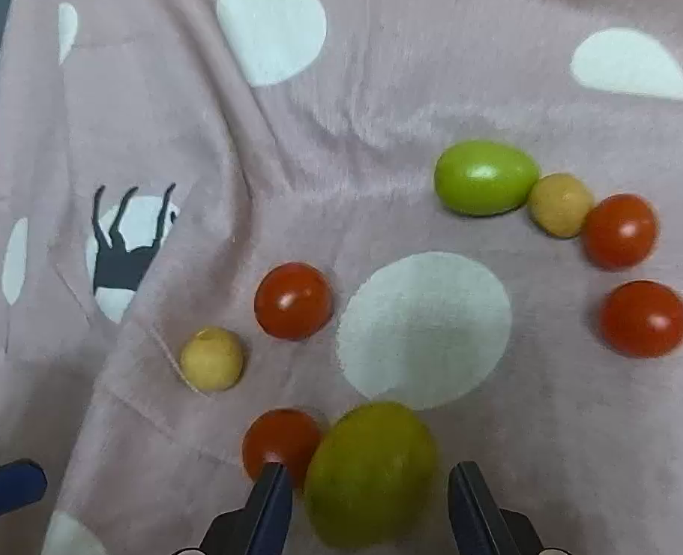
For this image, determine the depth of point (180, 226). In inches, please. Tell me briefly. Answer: Seen from the camera, point (180, 226) lies at a depth of 8.2 in.
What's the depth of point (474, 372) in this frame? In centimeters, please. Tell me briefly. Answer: The depth of point (474, 372) is 15.3 cm.
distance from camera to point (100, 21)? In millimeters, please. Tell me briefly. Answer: The distance between the lens and point (100, 21) is 245 mm.
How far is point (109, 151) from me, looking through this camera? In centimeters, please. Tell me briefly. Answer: Point (109, 151) appears at a camera distance of 24.3 cm.
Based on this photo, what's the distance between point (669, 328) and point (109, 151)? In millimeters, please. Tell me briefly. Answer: The straight-line distance between point (669, 328) and point (109, 151) is 285 mm.
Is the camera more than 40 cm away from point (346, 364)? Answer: No
